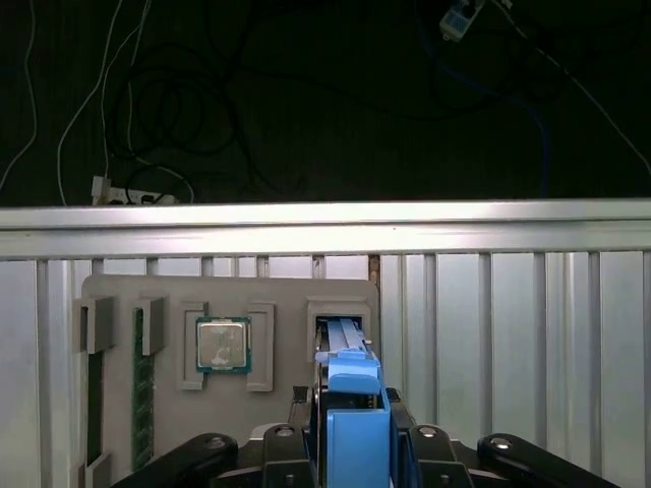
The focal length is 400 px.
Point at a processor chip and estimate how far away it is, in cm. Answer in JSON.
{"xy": [222, 336], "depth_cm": 26.9}
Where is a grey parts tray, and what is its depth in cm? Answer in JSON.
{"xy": [195, 404], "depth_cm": 28.0}
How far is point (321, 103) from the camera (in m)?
1.120
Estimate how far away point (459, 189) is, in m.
1.123
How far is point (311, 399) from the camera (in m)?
0.142
